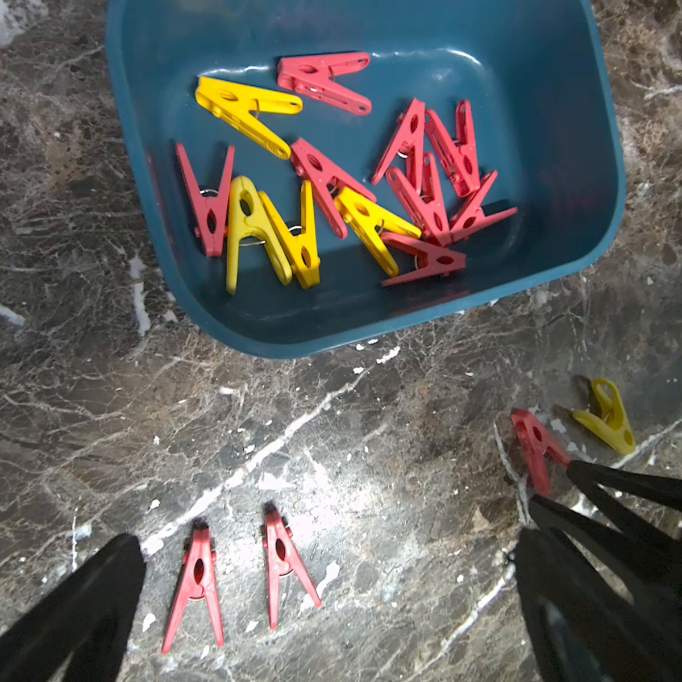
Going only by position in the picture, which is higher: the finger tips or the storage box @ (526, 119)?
In the picture, the storage box @ (526, 119) appears higher than the finger tips.
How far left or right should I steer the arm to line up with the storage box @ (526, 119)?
Roughly 13.0cm to the right.
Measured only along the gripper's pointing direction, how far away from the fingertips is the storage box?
About 21.3cm along the axis.
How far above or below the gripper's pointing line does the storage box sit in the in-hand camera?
A correction of 9.1cm up.
